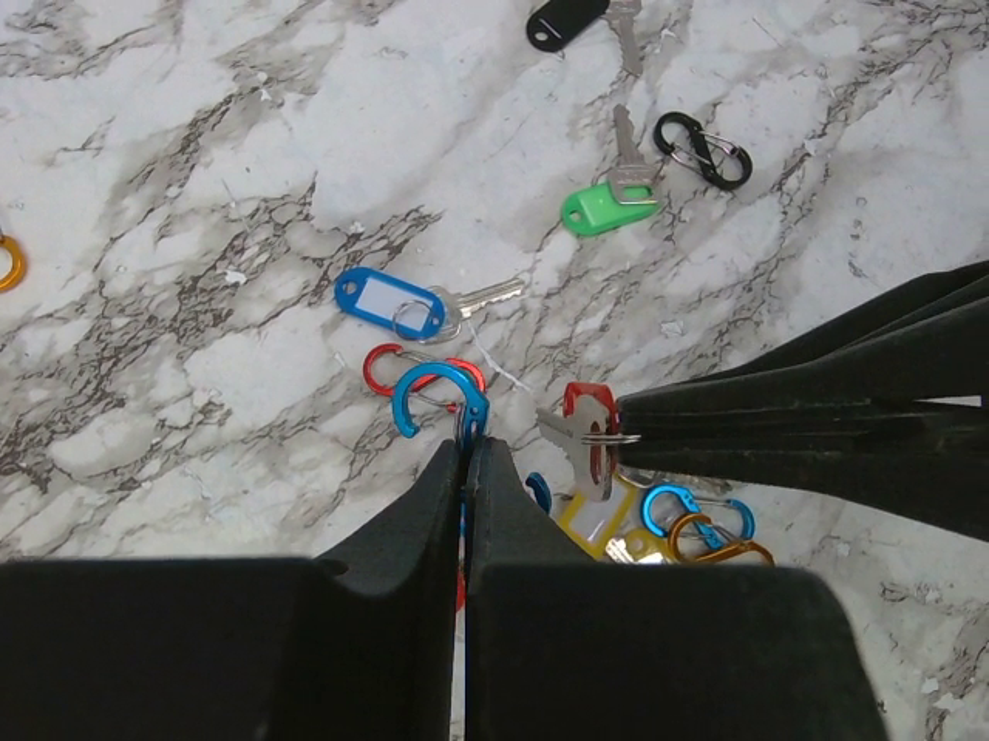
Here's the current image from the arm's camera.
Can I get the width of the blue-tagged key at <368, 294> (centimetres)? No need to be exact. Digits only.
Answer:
2
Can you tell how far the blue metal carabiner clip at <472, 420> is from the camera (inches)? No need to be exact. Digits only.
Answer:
6
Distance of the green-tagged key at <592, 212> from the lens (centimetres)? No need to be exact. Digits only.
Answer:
28
